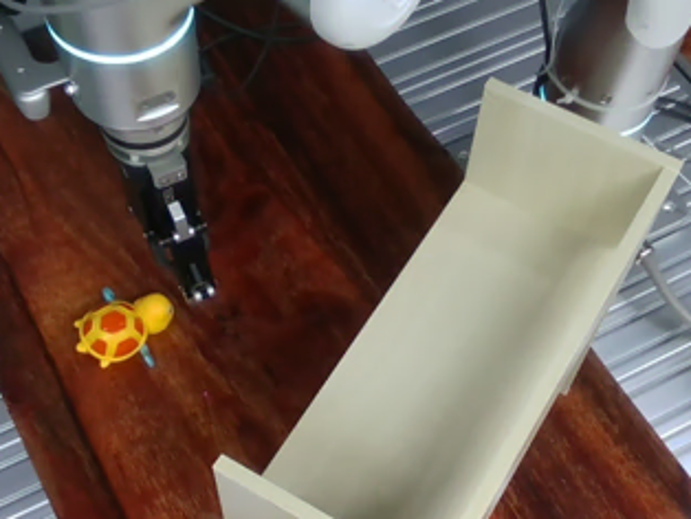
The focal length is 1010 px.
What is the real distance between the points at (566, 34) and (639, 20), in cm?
9.9
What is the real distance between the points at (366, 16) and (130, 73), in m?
0.171
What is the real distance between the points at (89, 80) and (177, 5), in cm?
8.3
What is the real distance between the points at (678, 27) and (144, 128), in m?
0.531
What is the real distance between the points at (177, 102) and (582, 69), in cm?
46.5
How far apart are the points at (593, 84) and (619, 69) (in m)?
0.034
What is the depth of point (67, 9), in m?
0.643
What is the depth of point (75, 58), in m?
0.687
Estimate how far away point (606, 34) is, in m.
0.964
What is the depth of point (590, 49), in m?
0.988
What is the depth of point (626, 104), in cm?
103.2
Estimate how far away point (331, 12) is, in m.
0.621
